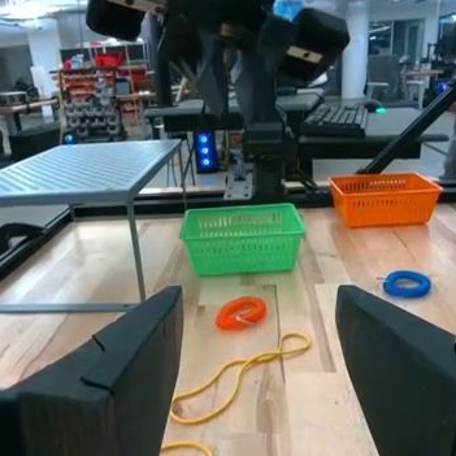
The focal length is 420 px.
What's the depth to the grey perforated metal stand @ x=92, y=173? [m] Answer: 0.486 m
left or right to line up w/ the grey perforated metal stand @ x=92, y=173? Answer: Left
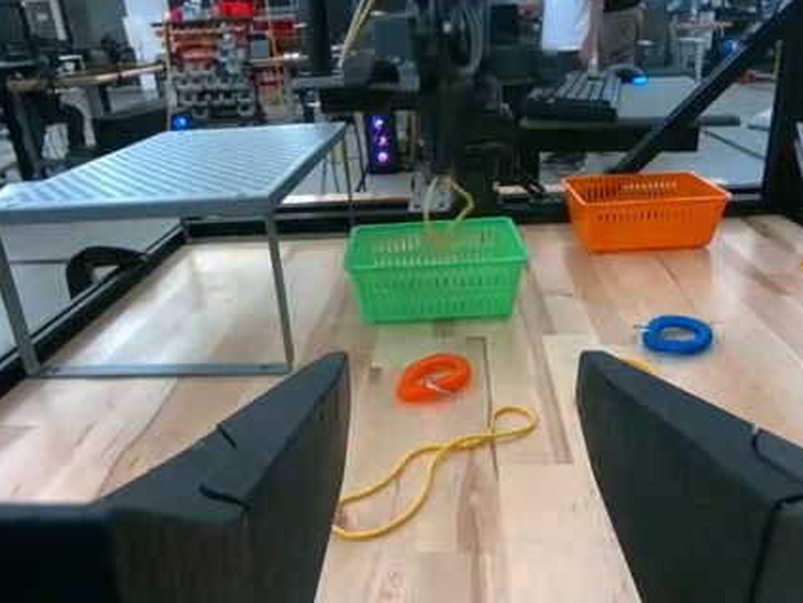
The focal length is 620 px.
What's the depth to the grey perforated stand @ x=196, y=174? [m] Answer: 0.479 m
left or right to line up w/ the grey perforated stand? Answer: Left
